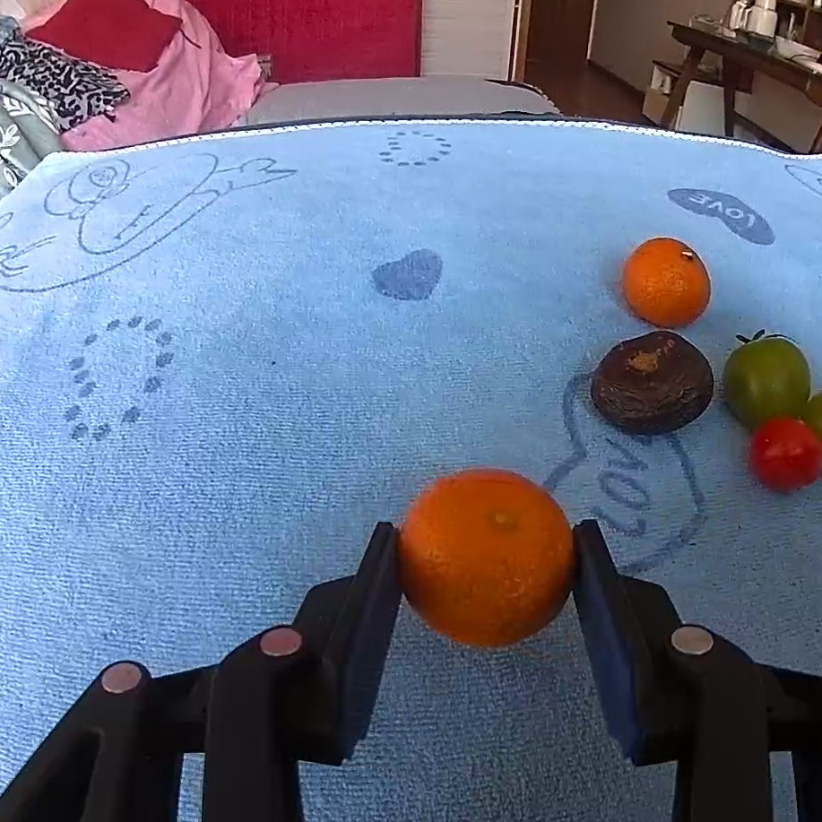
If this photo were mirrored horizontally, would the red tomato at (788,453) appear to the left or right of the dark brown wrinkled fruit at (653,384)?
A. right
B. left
B
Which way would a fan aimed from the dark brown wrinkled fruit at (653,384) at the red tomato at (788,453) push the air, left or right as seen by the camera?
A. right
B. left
A
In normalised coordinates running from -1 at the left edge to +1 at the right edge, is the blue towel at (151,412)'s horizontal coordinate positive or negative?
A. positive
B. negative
B
